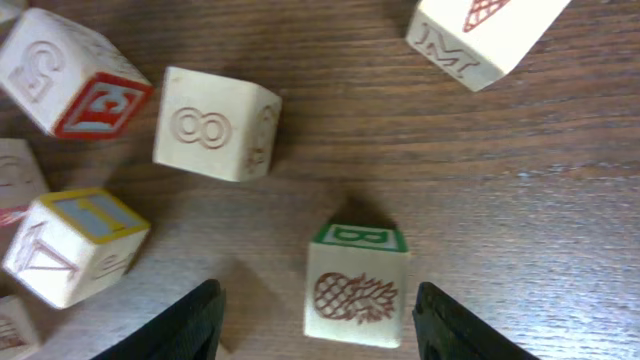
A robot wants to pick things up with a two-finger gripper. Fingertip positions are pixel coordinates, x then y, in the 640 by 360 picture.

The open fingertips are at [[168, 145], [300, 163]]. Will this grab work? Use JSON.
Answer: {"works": true}

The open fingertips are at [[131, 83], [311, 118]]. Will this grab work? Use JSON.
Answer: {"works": false, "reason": "blocked"}

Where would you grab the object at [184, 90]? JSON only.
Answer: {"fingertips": [[211, 186], [249, 66]]}

